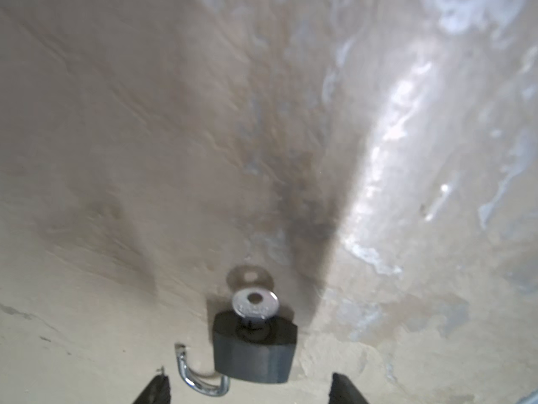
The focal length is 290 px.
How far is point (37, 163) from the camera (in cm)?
8.3
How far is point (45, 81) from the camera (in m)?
0.069
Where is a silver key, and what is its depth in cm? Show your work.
Position in the image: (256, 304)
Opposite edges: (232, 301), (279, 305)
Apparent span = √((279 - 232)² + (305 - 301)²) = 47 px
True span ≈ 1.7 cm
Depth = focal length · true span / apparent span = 290 · 1.7 / 47 = 10.5 cm
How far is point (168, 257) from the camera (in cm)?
10.0
